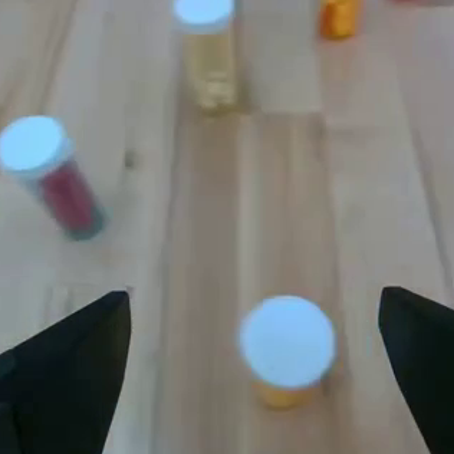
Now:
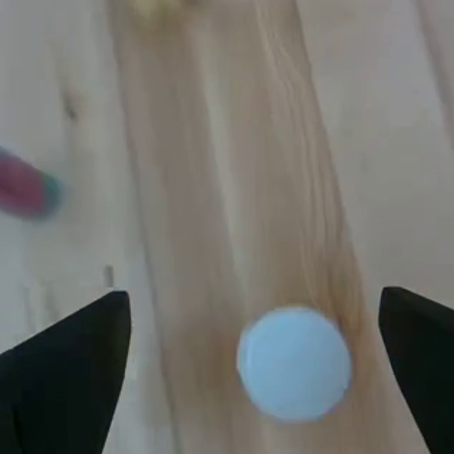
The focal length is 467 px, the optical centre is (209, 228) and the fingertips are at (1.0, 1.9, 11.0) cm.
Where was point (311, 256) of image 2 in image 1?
[309, 290]
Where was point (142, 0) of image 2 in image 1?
[205, 102]
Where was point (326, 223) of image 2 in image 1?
[325, 267]
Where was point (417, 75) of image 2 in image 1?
[410, 180]
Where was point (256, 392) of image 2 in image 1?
[252, 360]
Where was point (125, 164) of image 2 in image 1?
[164, 208]
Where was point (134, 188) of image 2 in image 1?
[167, 227]
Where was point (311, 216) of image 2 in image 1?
[312, 261]
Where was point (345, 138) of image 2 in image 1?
[349, 212]
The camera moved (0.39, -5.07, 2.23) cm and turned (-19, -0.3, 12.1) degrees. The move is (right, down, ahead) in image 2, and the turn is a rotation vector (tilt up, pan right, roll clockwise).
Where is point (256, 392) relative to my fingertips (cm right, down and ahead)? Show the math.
Match in image 1: (252, 360)
Lens distortion: small
Corrected for the turn = (252, 360) rotated by (19, 0.3, -12.1) degrees = (263, 191)
Disparity in y = 191 − 392 = -201 px
Pixels from centre = 191 − 228 = -37 px
Depth = (focal length × move down − pixels from centre × move ahead) / disparity = (467 × (-5.07) − (-37) × 2.23) / (-201) = (-2367.69 − (-82.51)) / (-201) = -2285.18 / (-201) = 11.4 cm
Right of the camera = (x − centre x) × depth / focal length = (256 − 209) × 11.4 / 467 = 1.1 cm
Down from the camera = (y − centre y) × depth / focal length = (392 − 228) × 11.4 / 467 = 4.0 cm
From the fingertips = (right, down, depth) − fingertips = (1.1, 4.0, 11.4) − (1.0, 1.9, 11.0) = (0.1, 2.1, 0.4) cm
Is that point where the fingertips would close? no
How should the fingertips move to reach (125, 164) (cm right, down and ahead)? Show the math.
Match in image 1: (164, 208)
Lens distortion: small
Corrected for the turn = (164, 208) rotated by (19, 0.3, -12.1) degrees = (143, 57)
Disparity in y = 57 − 164 = -107 px
Pixels from centre = 57 − 228 = -171 px
Depth = (focal length × move down − pixels from centre × move ahead) / disparity = (467 × (-5.07) − (-171) × 2.23) / (-107) = (-2367.69 − (-381.33)) / (-107) = -1986.36 / (-107) = 18.6 cm
Right of the camera = (x − centre x) × depth / focal length = (125 − 209) × 18.6 / 467 = -3.3 cm
Down from the camera = (y − centre y) × depth / focal length = (164 − 228) × 18.6 / 467 = -2.5 cm
From the fingertips = (right, down, depth) − fingertips = (-3.3, -2.5, 18.6) − (1.0, 1.9, 11.0) = (-4.3, -4.4, 7.6) cm
Is that point where the fingertips would close? no
